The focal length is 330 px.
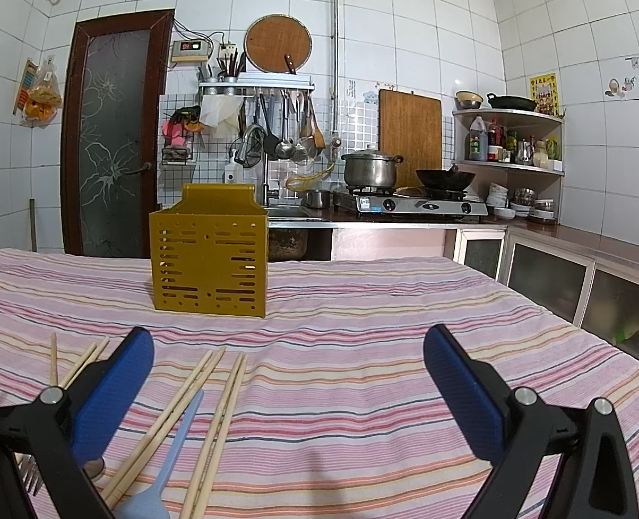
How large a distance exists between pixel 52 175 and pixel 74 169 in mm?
156

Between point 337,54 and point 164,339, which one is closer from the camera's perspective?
point 164,339

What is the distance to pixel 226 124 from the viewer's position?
1437mm

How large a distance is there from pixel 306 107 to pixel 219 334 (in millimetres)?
1508

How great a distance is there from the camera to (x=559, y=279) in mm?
1154

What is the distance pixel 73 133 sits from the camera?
1.35 metres

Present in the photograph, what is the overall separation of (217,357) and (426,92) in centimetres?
200.2

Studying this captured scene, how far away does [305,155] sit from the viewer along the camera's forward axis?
1.62m

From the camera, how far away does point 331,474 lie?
0.18m

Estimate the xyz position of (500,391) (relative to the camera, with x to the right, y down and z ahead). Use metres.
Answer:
(0.049, 0.036, 0.073)

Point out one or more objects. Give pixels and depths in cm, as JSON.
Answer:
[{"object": "apparently unfilled yellow utensil holder", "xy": [209, 251], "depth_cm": 38.6}]

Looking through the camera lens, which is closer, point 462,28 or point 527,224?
point 527,224

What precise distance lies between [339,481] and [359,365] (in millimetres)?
144

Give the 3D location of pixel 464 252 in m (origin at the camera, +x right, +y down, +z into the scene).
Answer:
(0.673, -0.020, 1.411)

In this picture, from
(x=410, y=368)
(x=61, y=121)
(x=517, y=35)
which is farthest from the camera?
(x=517, y=35)

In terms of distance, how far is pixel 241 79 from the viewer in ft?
4.76

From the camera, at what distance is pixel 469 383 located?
0.264 ft

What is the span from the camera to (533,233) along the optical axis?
4.170 feet
